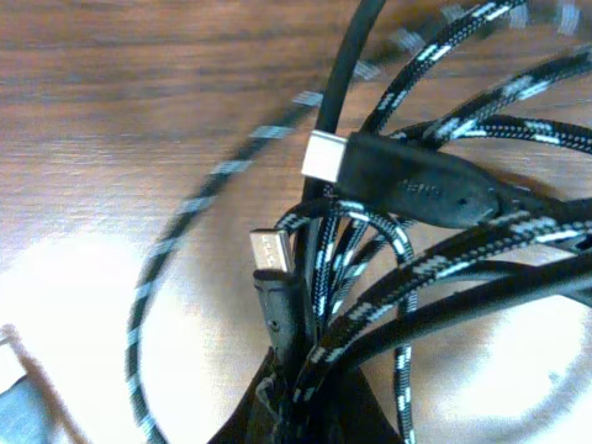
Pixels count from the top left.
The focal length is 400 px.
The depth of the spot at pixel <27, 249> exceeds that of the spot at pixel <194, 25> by 2.2 centimetres.
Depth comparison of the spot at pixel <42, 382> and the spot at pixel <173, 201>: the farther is the spot at pixel <42, 382>.
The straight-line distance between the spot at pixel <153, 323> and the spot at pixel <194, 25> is 7.9 centimetres.
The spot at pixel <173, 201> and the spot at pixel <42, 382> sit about 7.5 centimetres from each other.
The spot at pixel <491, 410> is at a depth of 11.5 centimetres.
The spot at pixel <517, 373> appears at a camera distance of 11.0 centimetres.
